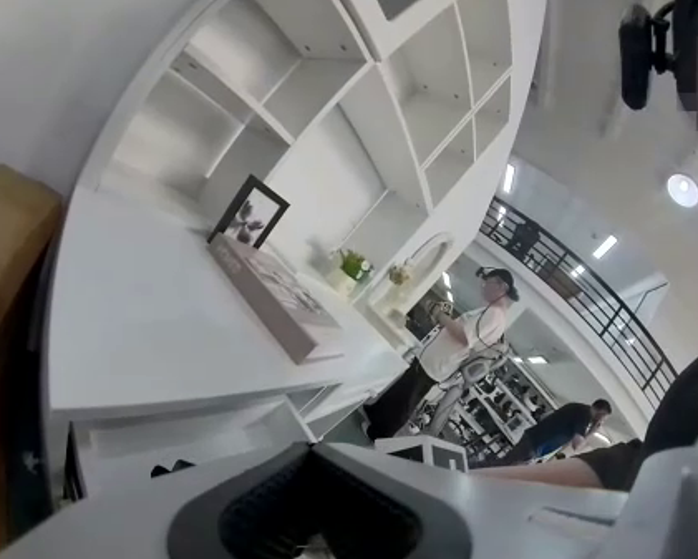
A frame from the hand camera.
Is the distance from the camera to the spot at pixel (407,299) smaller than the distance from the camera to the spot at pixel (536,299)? yes
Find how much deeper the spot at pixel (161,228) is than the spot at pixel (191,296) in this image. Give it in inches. That's about 3.2in.
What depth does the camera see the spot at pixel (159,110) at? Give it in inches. 16.7in.
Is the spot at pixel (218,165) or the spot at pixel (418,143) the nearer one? The spot at pixel (218,165) is nearer.
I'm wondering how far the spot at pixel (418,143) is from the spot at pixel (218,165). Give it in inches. That's roughly 25.9in.
